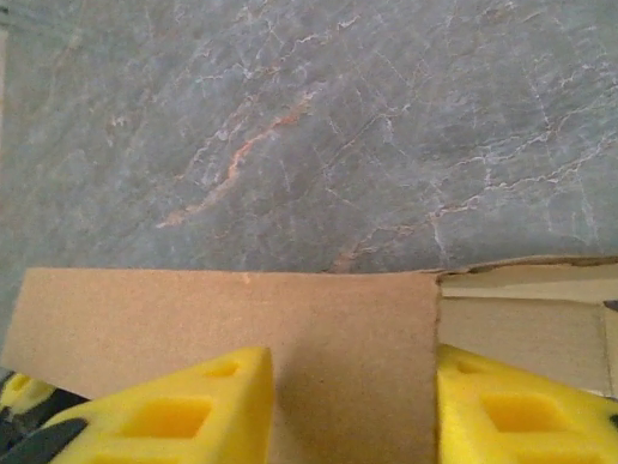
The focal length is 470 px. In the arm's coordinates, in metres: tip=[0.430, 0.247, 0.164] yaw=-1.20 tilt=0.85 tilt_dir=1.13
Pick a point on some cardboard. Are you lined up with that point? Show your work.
Cardboard: at (350, 337)
Going straight down, the gripper lands at: (344, 365)
Gap right in the picture: about 0.007 m
Gap up in the picture: about 0.008 m
Picture right, in the arm's axes = (cos(yaw), sin(yaw)) = (cos(-1.20), sin(-1.20)) = (0.362, -0.932)
Picture up, in the arm's axes = (-sin(yaw), cos(yaw)) = (0.932, 0.362)
Move = gap right * picture right + gap up * picture up = 0.007 * (0.362, -0.932) + 0.008 * (0.932, 0.362) = (0.010, -0.004) m
Target = tip + move = (0.430, 0.247) + (0.010, -0.004) = (0.440, 0.243) m
Length of the move = sqrt(0.010^2 + (-0.004)^2) = 0.011 m
Lined up (within 0.02 m)? 0.011 < 0.02, so yes
